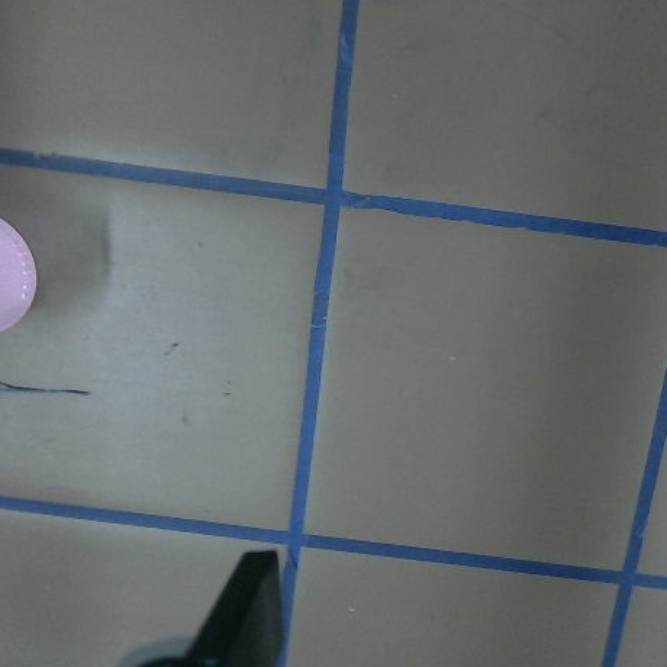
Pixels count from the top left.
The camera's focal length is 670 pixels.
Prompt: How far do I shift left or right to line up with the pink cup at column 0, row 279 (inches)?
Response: Close to 10.8 inches to the left.

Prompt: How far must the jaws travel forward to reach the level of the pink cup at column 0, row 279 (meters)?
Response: Approximately 0.255 meters.

